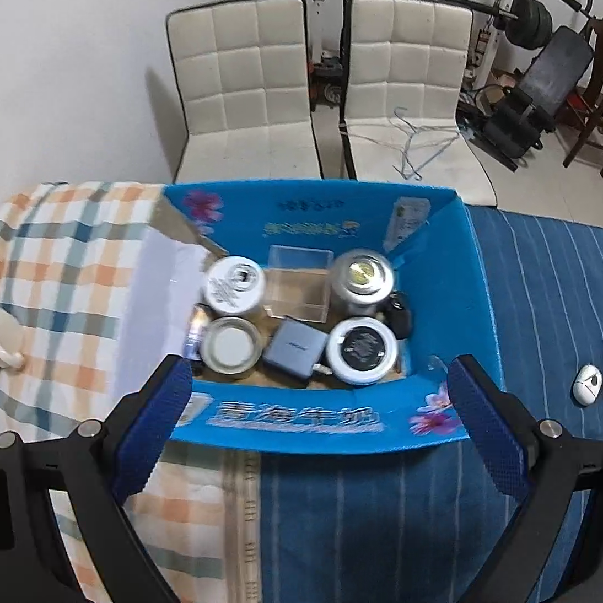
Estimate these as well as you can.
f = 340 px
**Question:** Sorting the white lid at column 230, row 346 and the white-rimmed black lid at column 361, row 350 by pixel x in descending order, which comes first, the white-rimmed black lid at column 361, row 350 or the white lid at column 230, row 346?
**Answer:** the white-rimmed black lid

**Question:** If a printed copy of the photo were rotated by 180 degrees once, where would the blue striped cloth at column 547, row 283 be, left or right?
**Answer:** left

